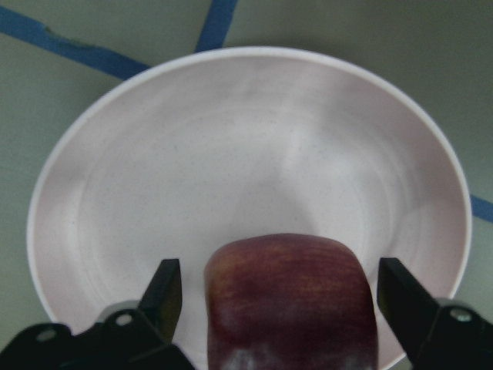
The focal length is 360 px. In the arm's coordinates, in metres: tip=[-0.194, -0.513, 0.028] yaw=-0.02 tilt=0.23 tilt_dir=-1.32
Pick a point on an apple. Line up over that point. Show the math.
Apple: at (290, 302)
Going straight down, the gripper lands at: (278, 271)
Gap right in the image ≈ 0.001 m
Gap up in the image ≈ 0.013 m (measured in the arm's xy plane; from this camera angle, the point appears below the landing spot)
Image right, in the arm's axes = (cos(yaw), sin(yaw)) = (cos(-0.02), sin(-0.02)) = (1.000, -0.020)
Image up, in the arm's axes = (-sin(yaw), cos(yaw)) = (0.020, 1.000)
Move = gap right × image right + gap up × image up = 0.001 × (1.000, -0.020) + 0.013 × (0.020, 1.000) = (0.001, 0.013) m
New position = tip + move = (-0.194, -0.513) + (0.001, 0.013) = (-0.193, -0.500) m
Length of the move = √(0.001² + 0.013²) = 0.013 m
Lined up before moving (within 0.02 m)? 0.013 < 0.02, so yes
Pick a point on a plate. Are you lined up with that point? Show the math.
Plate: at (221, 146)
Going straight down, the gripper lands at: (278, 271)
Gap right in the image ≈ -0.023 m
Gap up in the image ≈ 0.050 m
Image right, in the arm's axes = (cos(yaw), sin(yaw)) = (cos(-0.02), sin(-0.02)) = (1.000, -0.020)
Image up, in the arm's axes = (-sin(yaw), cos(yaw)) = (0.020, 1.000)
Move = gap right × image right + gap up × image up = -0.023 × (1.000, -0.020) + 0.050 × (0.020, 1.000) = (-0.022, 0.050) m
New position = tip + move = (-0.194, -0.513) + (-0.022, 0.050) = (-0.216, -0.463) m
Length of the move = √((-0.022)² + 0.050²) = 0.055 m
Lined up (within 0.02 m)? 0.055 ≥ 0.02, so no
